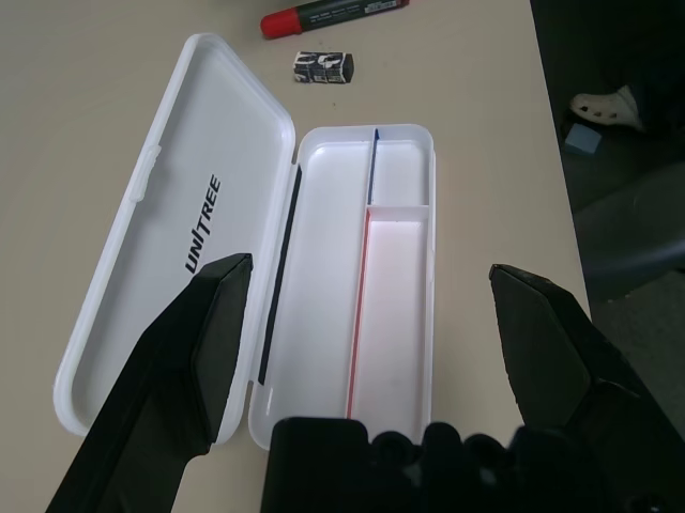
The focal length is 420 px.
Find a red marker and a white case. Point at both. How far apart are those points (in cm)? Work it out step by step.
Red marker: pixel (284, 20), depth ≈ 34.3 cm
White case: pixel (350, 353), depth ≈ 21.7 cm
Gap across the image ≈ 24.8 cm
Depth gap = 34.3 − 21.7 = 12.6 cm
Distance = √(gap across the image² + depth gap²) = √(24.8² + 12.6²) = 27.8 cm
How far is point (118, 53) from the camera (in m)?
0.389
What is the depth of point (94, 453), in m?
0.063
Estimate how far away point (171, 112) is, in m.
0.200
